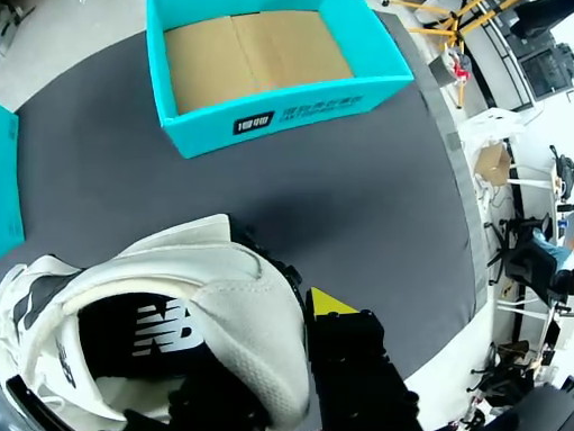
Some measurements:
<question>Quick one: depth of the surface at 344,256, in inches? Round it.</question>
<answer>Close to 16 in.</answer>
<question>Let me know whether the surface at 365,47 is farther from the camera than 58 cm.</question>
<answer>No.</answer>
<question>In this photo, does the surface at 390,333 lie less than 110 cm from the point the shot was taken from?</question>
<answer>Yes.</answer>
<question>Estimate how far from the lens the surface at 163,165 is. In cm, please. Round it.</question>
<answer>The surface at 163,165 sits about 34 cm away.</answer>
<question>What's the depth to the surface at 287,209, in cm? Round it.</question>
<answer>38 cm or so.</answer>
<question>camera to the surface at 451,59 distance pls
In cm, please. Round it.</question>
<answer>It's roughly 112 cm from the lens.</answer>
